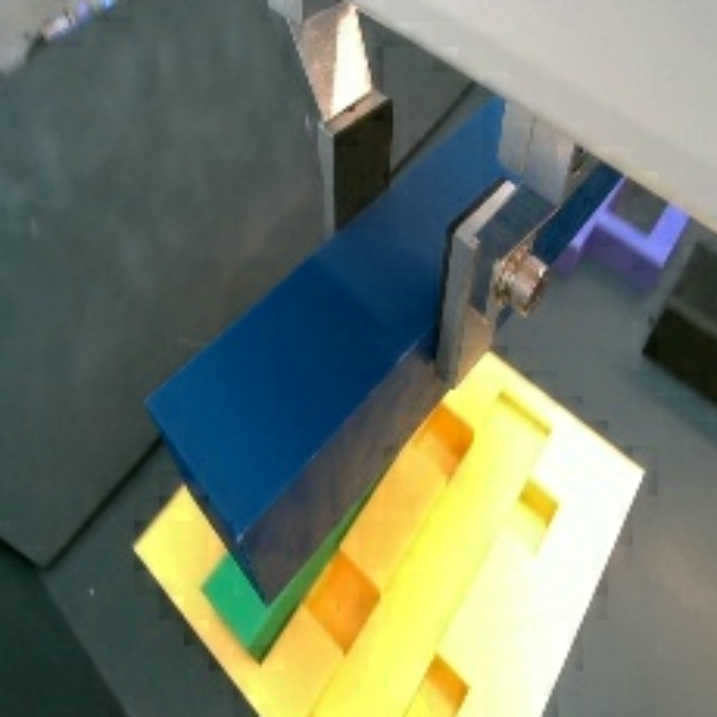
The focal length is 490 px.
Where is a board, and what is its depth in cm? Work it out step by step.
Pixel: (562, 590)
Edge pixels: (253, 710), (605, 441)
Size in pixels = sqrt((605 - 253)^2 + (710 - 441)^2) = 443 px
Physical size: about 24.9 cm
Depth = focal length * physical size / size in pixels = 490 * 24.9 / 443 = 27.5 cm
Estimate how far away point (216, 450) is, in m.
0.119
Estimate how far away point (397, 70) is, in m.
0.502
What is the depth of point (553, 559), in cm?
29.1
